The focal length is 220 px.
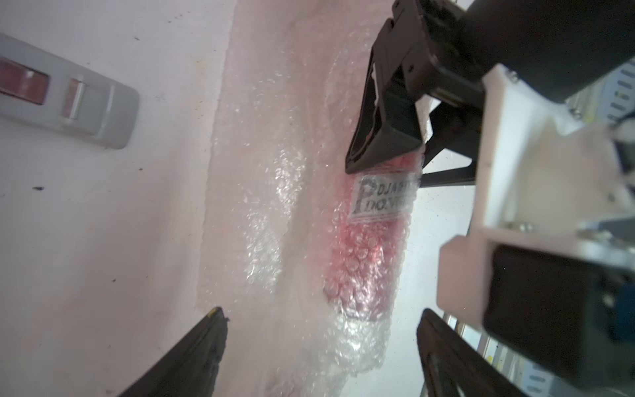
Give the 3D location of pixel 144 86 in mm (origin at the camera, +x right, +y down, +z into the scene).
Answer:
(-155, -90, 197)

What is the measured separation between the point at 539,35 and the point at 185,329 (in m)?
0.292

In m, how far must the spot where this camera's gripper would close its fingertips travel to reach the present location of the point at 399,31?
0.126

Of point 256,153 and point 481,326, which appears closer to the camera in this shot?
point 481,326

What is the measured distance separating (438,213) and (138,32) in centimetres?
31.6

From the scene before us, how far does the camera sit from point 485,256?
0.073 meters

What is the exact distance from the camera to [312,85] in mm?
205

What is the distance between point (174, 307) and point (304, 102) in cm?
21.6

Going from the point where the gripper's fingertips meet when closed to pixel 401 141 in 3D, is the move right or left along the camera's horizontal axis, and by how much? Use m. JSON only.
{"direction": "right", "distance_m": 0.040}

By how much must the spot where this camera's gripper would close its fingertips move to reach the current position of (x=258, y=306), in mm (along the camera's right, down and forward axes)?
(-57, 49, 116)

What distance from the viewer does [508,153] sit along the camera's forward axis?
2.89 inches

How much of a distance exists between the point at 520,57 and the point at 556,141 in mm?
30

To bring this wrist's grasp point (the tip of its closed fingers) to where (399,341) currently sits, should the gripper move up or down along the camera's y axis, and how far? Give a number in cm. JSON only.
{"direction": "down", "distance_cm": 8.6}

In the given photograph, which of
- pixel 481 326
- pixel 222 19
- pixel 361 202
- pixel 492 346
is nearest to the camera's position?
pixel 481 326

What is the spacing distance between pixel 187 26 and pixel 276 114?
0.346ft

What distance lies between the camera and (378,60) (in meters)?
0.119

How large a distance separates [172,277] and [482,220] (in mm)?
239

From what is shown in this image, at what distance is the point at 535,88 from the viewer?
7.9 centimetres

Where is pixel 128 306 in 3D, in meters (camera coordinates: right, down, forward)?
(-0.174, 0.096, 0.203)

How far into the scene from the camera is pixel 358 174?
164 mm

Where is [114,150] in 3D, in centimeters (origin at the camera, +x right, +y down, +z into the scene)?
(-18.2, -3.8, 19.8)

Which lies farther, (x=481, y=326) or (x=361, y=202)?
(x=361, y=202)

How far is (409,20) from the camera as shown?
94 millimetres

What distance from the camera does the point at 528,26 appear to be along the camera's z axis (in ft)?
0.243

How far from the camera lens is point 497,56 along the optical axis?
0.080 metres

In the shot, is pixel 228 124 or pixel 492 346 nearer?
pixel 228 124

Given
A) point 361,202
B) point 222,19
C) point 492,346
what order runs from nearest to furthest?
1. point 361,202
2. point 222,19
3. point 492,346
